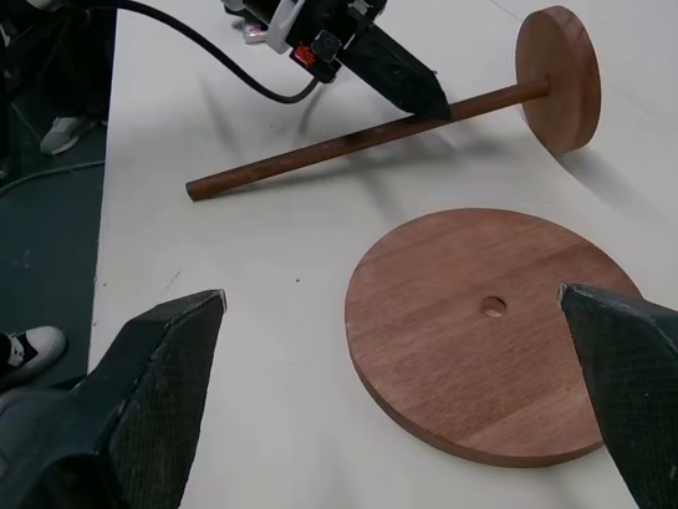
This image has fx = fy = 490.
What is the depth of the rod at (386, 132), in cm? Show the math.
True size ≈ 24.0 cm
Edges: (188, 193), (547, 84)
Size in pixels = √((547 - 188)² + (193 - 84)²) = 375 px
Distance = focal length × true size / size in pixels = 490 × 24.0 / 375 = 31.4 cm
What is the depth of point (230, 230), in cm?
29.5
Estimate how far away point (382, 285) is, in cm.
24.3
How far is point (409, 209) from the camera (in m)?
0.298
